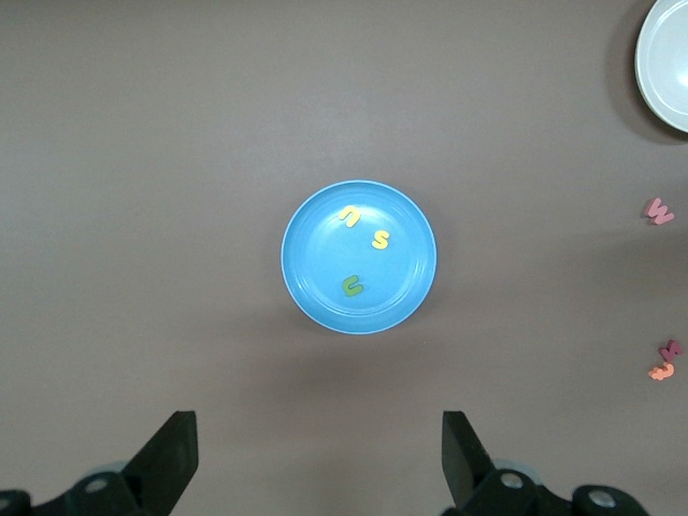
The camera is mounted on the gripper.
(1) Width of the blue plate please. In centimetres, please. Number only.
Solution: 19.6
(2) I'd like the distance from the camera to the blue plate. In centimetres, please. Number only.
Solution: 54.7
